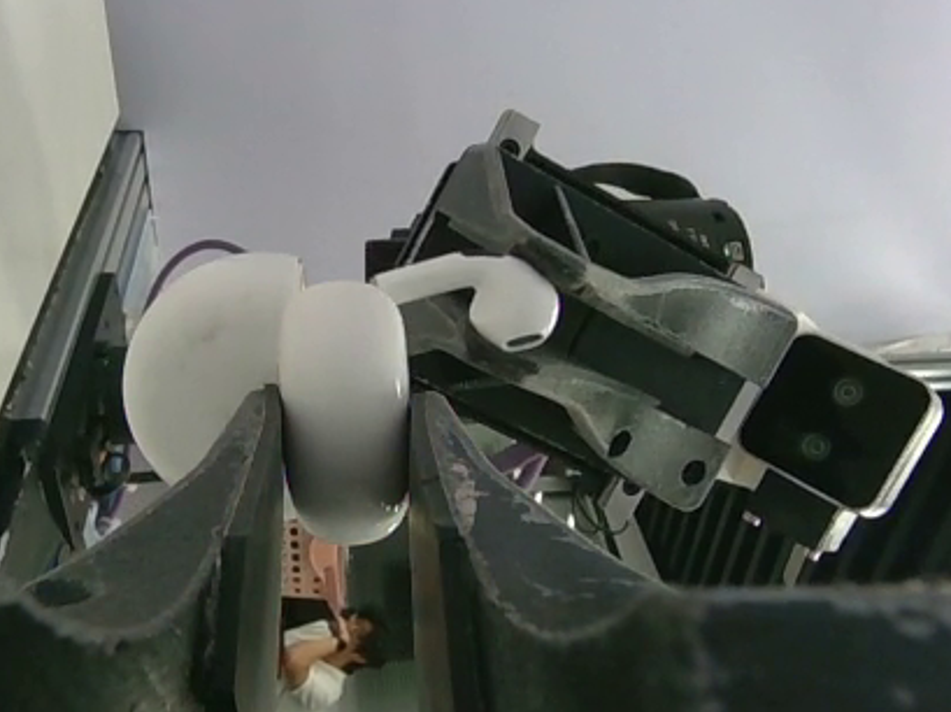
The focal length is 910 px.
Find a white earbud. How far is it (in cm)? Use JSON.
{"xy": [515, 305], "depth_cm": 15.5}
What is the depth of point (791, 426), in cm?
26.4
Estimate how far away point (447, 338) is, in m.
0.171
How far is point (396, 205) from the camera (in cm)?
86.4
